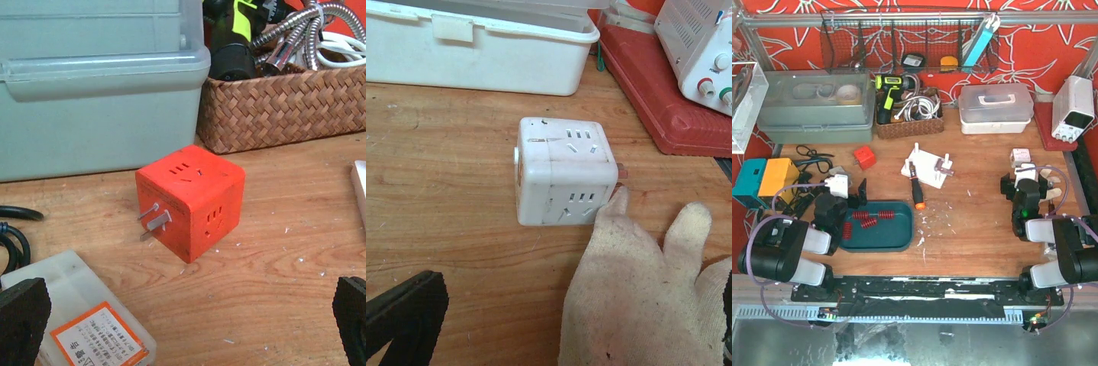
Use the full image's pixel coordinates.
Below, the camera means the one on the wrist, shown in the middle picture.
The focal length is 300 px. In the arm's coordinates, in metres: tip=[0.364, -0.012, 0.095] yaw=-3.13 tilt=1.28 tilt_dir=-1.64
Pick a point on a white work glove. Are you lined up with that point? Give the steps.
White work glove: pixel (646, 297)
Where the gripper would land if lowered straight down: (548, 357)
Offset right in the image ≈ 0.052 m
Offset up in the image ≈ 0.030 m
Image right, in the arm's axes = (cos(yaw), sin(yaw)) = (cos(-3.13), sin(-3.13)) = (-1.000, -0.012)
Image up, in the arm's axes = (-sin(yaw), cos(yaw)) = (0.012, -1.000)
Move = offset right × image right + offset up × image up = 0.052 × (-1.000, -0.012) + 0.030 × (0.012, -1.000) = (-0.052, -0.031) m
New position = tip + move = (0.364, -0.012) + (-0.052, -0.031) = (0.312, -0.043) m
Distance to move = √((-0.052)² + (-0.031)²) = 0.061 m
Lined up (within 0.02 m)? 0.061 ≥ 0.02, so no
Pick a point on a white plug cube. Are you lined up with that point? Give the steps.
White plug cube: pixel (562, 172)
Where the gripper would land if lowered straight down: (548, 357)
Offset right in the image ≈ -0.007 m (as if seen from straight overhead; perspective puts the point's pixel right of the landing spot)
Offset up in the image ≈ 0.081 m
Image right, in the arm's axes = (cos(yaw), sin(yaw)) = (cos(-3.13), sin(-3.13)) = (-1.000, -0.012)
Image up, in the arm's axes = (-sin(yaw), cos(yaw)) = (0.012, -1.000)
Move = offset right × image right + offset up × image up = -0.007 × (-1.000, -0.012) + 0.081 × (0.012, -1.000) = (0.008, -0.081) m
New position = tip + move = (0.364, -0.012) + (0.008, -0.081) = (0.372, -0.093) m
Distance to move = √(0.008² + (-0.081)²) = 0.081 m
Lined up (within 0.02 m)? 0.081 ≥ 0.02, so no
